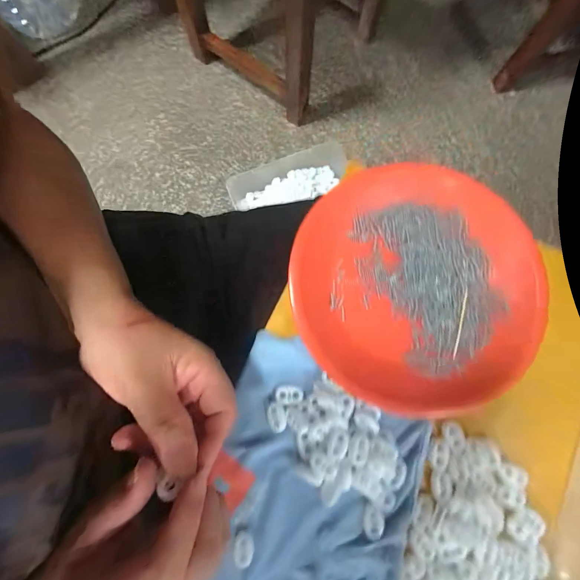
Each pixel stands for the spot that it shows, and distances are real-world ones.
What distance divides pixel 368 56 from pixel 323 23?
6.63 inches

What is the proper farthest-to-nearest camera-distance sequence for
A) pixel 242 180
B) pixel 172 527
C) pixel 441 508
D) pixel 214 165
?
pixel 214 165
pixel 242 180
pixel 441 508
pixel 172 527

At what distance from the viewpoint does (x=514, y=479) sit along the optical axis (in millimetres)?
218

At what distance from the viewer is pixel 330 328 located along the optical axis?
0.23 metres

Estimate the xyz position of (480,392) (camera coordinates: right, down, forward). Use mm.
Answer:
(136, 73, 204)

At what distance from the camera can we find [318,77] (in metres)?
0.89

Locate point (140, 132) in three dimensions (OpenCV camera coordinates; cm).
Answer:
(-46.2, -48.6, 88.1)

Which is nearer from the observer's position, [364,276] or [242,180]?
[364,276]

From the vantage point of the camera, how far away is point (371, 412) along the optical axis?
0.22 meters

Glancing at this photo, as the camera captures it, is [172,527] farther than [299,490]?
No

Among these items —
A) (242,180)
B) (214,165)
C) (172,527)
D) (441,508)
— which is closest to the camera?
(172,527)

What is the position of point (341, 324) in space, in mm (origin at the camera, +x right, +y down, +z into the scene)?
(42, 28, 231)

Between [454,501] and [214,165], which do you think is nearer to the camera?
[454,501]

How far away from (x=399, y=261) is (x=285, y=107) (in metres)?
0.82

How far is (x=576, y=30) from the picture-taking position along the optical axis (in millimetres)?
773

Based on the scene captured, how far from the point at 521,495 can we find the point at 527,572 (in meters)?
0.05

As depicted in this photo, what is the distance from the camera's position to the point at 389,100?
888mm

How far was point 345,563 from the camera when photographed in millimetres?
213

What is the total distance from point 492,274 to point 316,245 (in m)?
0.14

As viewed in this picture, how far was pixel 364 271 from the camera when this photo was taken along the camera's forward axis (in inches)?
9.59

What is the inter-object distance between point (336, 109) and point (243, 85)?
0.30m

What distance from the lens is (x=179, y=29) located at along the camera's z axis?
3.040 feet

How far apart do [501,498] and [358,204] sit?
0.25 meters
